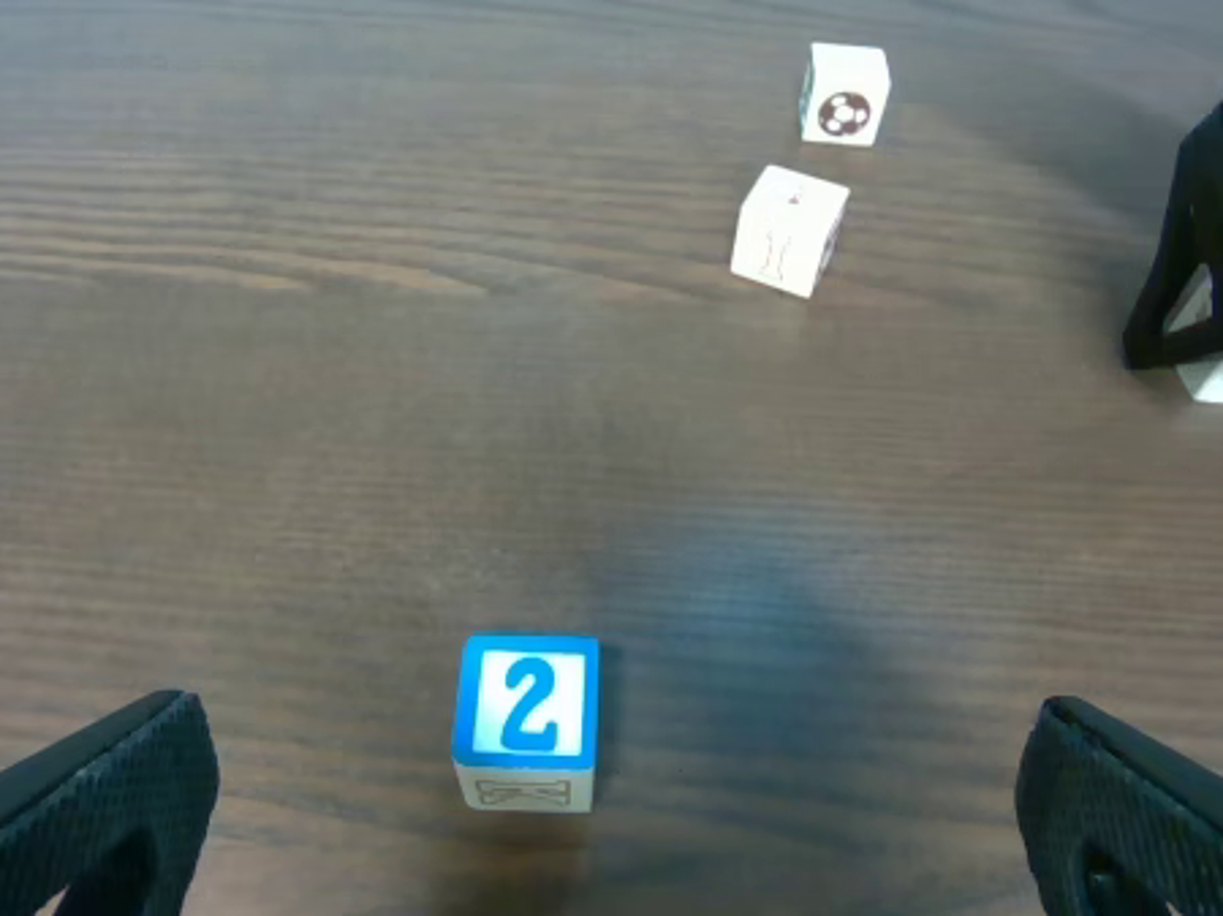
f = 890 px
If y grows downward from the top of the photo, does the block near (528, 672) have a smaller y than the cube near (841, 107)? Answer: no
If the image were displayed upside down on a monitor, which of the block near (528, 672) or the cube near (841, 107) would a viewer see further up the screen? Answer: the block
If tape were laid horizontally from the left edge of the picture, which would it reach using less tape, the cube near (841, 107) or the block near (528, 672)? Answer: the block
From the camera's viewpoint, should the cube near (841, 107) be moved left or right to close the sideways gap to the block near (528, 672)? Answer: left
